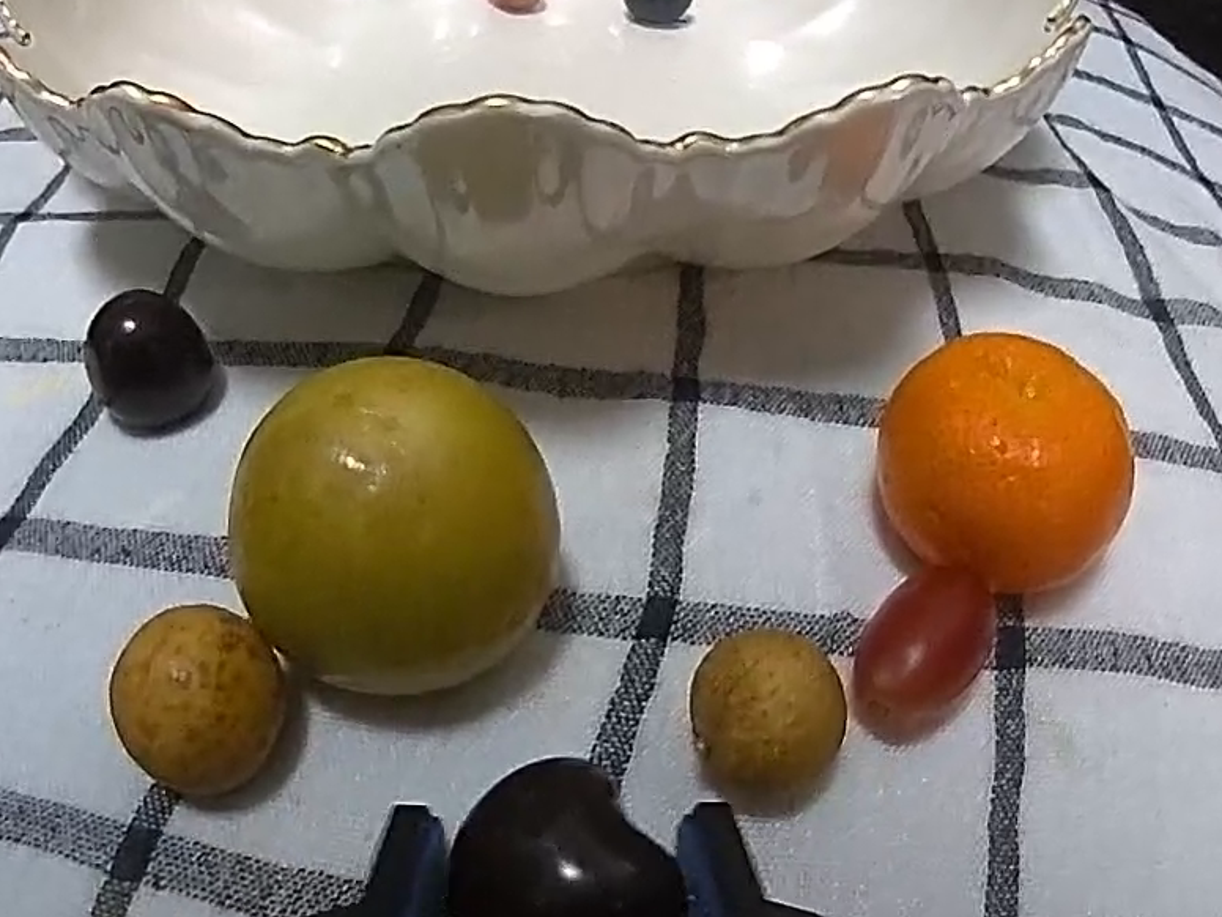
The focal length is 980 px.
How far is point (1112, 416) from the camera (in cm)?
13.8
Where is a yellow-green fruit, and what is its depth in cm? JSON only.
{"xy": [391, 504], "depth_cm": 11.9}
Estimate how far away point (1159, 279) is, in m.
0.205
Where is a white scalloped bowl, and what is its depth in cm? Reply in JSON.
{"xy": [287, 57], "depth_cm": 26.6}
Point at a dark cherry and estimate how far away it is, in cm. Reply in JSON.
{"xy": [558, 889], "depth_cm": 10.7}
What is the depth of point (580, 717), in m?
0.143
